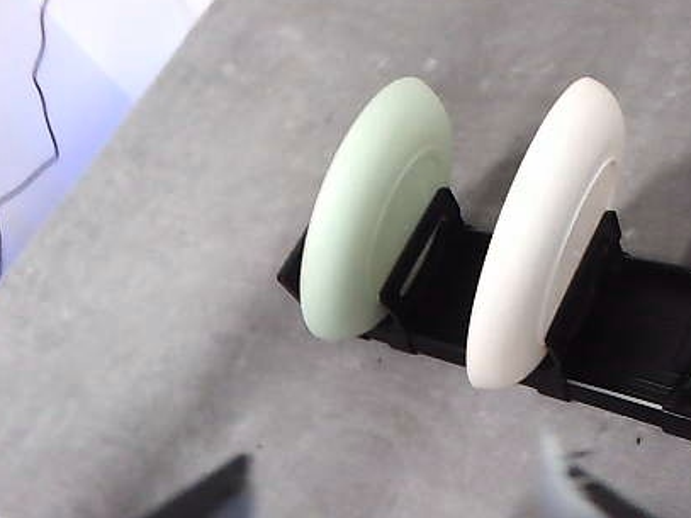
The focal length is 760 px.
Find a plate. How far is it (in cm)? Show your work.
Pixel: (387, 168)
Endpoints: (312, 331), (431, 88)
Size in pixels = √((431 − 312)² + (331 − 88)²) = 271 px
Actual size ≈ 18.2 cm
Depth = focal length × actual size ÷ size in pixels = 760 × 18.2 ÷ 271 = 51.0 cm
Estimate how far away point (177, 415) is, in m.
0.680
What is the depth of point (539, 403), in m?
0.538
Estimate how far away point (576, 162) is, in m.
0.401
